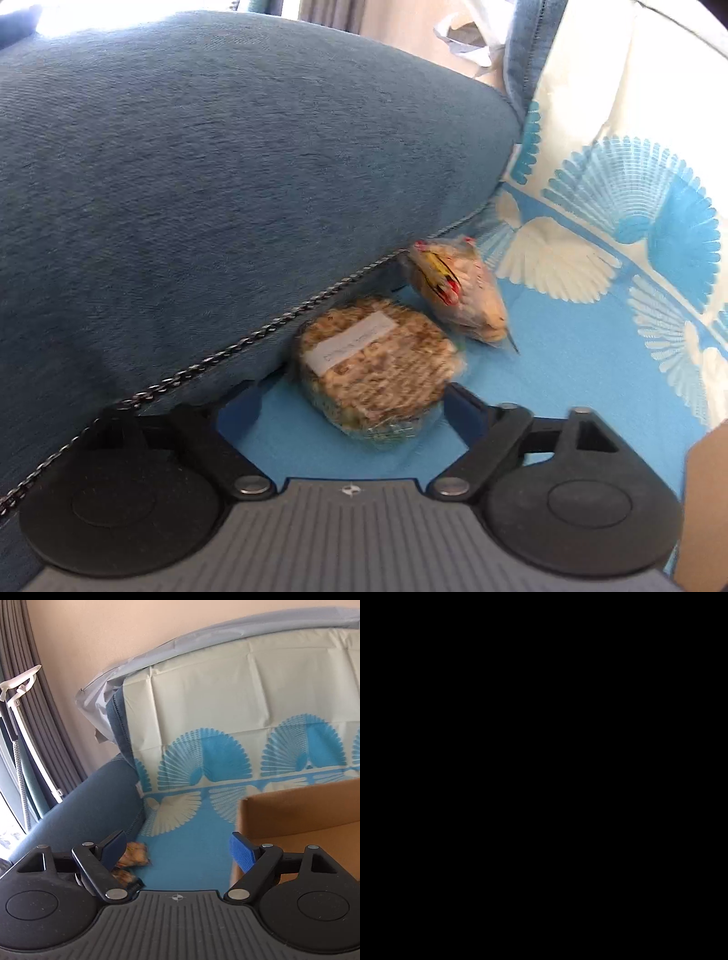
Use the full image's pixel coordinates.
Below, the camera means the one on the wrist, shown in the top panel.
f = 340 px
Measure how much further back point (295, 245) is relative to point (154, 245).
0.048 meters
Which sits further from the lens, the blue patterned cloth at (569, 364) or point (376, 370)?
the blue patterned cloth at (569, 364)
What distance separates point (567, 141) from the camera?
0.317 meters
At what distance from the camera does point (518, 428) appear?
0.081 meters
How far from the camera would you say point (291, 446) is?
0.153 meters
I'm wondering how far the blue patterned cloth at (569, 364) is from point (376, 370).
0.167 meters
